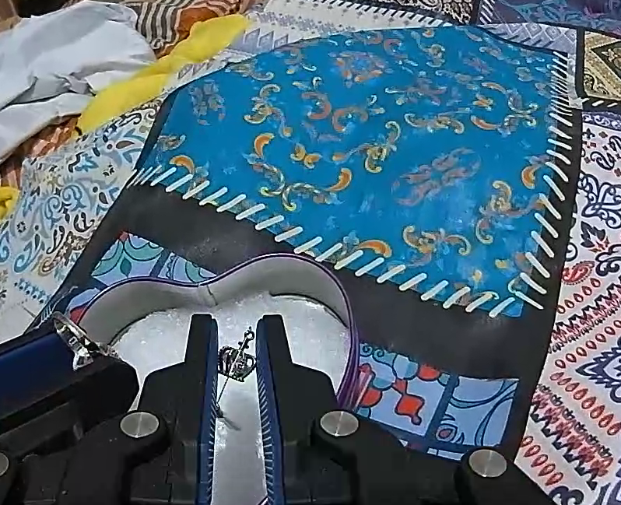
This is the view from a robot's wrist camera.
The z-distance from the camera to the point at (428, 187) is 22 centimeters.
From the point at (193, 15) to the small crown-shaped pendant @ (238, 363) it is 79 centimeters.
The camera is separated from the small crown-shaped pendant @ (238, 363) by 16 centimeters.
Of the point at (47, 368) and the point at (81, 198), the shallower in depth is the point at (47, 368).
